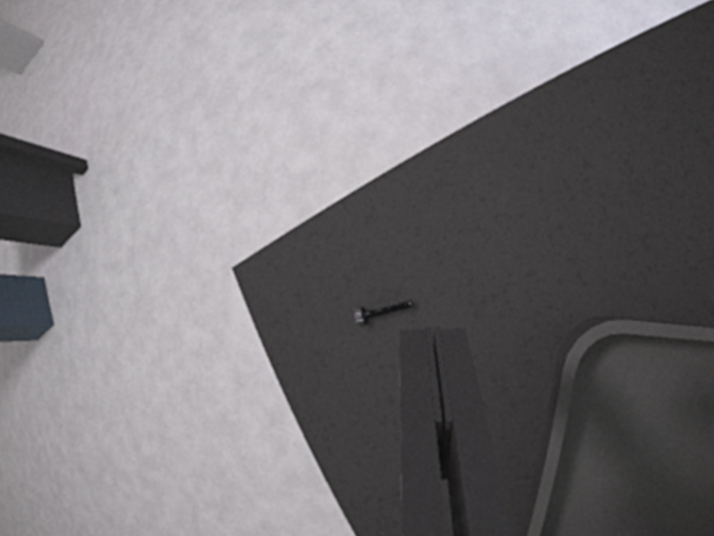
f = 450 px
Prompt: What is the current distance between the fingertips and the bolt?
Response: 20.3 cm

Prompt: Does point (690, 176) lie closer than 50 cm to the tips of the claw?
Response: yes

